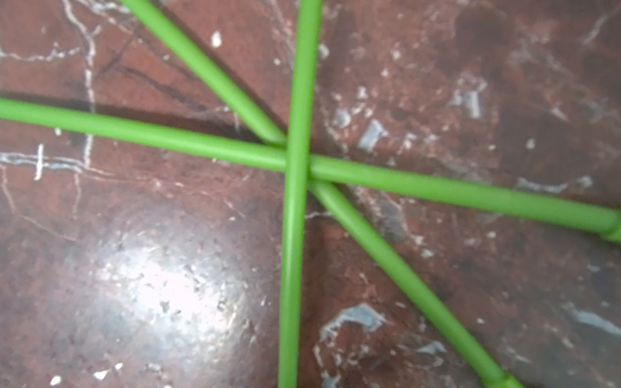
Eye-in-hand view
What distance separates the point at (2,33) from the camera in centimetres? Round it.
around 9 centimetres
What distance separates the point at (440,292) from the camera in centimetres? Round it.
around 9 centimetres
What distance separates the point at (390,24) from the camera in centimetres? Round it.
around 9 centimetres
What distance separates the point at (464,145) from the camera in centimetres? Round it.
around 9 centimetres
